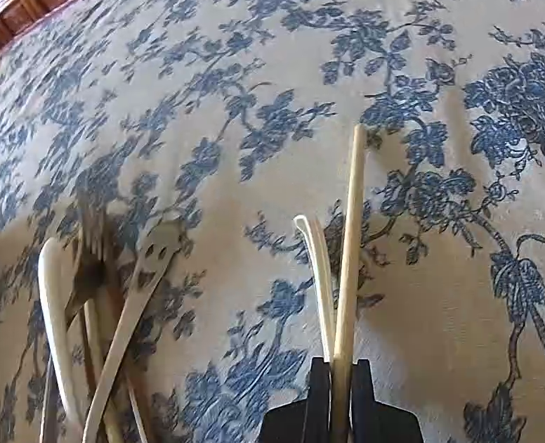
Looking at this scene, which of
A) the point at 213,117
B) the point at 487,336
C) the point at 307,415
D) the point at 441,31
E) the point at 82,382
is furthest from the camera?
the point at 213,117

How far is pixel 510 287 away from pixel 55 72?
479mm

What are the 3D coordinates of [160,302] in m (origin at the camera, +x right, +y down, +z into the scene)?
(-0.048, 0.033, 0.178)

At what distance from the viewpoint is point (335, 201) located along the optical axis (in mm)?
168

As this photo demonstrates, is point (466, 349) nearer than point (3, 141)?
Yes

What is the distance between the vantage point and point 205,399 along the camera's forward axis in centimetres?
14.6

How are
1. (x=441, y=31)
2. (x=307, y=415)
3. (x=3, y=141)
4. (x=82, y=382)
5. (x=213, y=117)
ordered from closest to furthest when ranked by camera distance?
(x=307, y=415), (x=82, y=382), (x=441, y=31), (x=213, y=117), (x=3, y=141)

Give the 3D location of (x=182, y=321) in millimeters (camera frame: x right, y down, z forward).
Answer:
(-37, 39, 169)

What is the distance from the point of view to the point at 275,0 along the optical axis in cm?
28.7

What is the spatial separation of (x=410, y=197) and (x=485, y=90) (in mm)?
66

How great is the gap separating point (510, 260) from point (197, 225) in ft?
0.425

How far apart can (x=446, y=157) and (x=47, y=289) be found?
0.179 meters

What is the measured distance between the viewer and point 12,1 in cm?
127.1

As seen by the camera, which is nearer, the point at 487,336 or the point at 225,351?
the point at 487,336

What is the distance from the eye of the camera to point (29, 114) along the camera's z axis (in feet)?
1.263

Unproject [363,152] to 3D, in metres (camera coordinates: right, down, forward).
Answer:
(0.036, -0.029, 0.173)

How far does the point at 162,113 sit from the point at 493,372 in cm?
22.8

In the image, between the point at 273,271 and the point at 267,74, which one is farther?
the point at 267,74

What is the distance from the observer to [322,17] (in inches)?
9.77

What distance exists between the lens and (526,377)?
10.5 centimetres

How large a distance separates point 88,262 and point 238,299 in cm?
8.8

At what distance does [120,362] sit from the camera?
165 millimetres

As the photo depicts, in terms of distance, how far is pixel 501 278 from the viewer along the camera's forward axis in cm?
12.4
